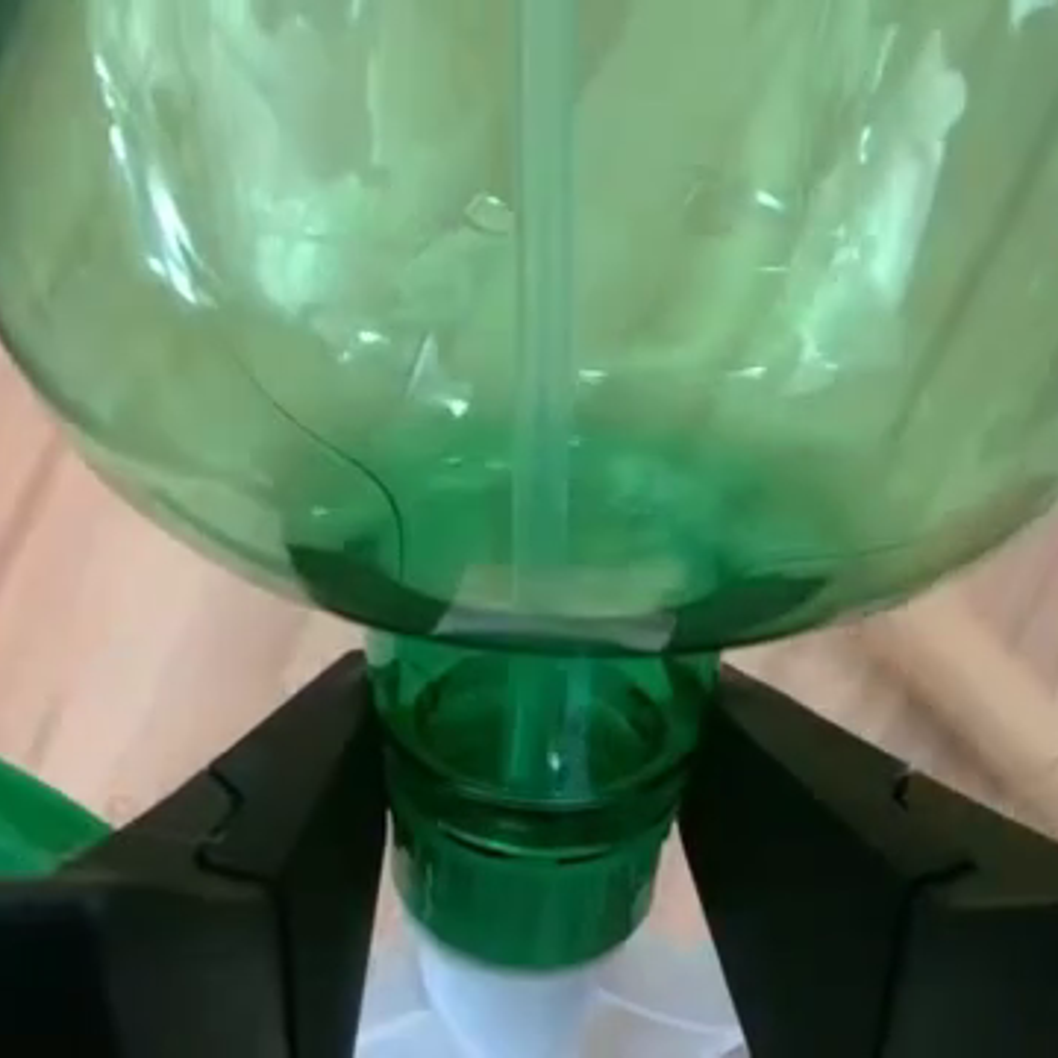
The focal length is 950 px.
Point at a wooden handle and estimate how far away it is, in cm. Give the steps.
Location: (1035, 745)
Opposite edges: (982, 761), (1049, 694)
Size in pixels = √((1049 - 982)² + (761 - 694)²) = 95 px
Actual size ≈ 1.7 cm
Depth = focal length × actual size / size in pixels = 950 × 1.7 / 95 = 17.0 cm
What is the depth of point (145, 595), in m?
0.204
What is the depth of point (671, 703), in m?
0.087
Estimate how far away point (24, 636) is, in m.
0.205
